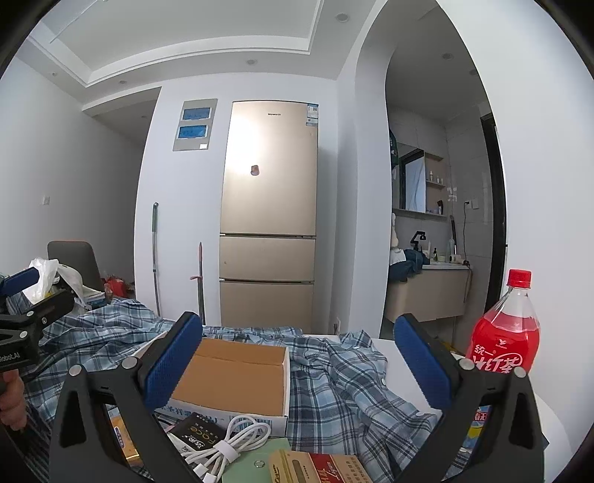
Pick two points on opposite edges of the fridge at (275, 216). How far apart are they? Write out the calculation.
Physical size ≈ 51.7 cm
Edge pixels: (221, 215), (315, 217)
Size in pixels = √((315 − 221)² + (217 − 215)²) = 94 px
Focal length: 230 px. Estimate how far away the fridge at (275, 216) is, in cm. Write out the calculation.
Depth = focal length × physical size / size in pixels = 230 × 51.7 / 94 = 126.5 cm
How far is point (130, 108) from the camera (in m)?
1.816
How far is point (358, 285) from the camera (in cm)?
136.7
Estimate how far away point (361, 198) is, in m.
1.343
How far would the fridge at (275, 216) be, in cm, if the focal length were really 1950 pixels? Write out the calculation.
Depth = focal length × physical size / size in pixels = 1950 × 51.7 / 94 = 1072.5 cm
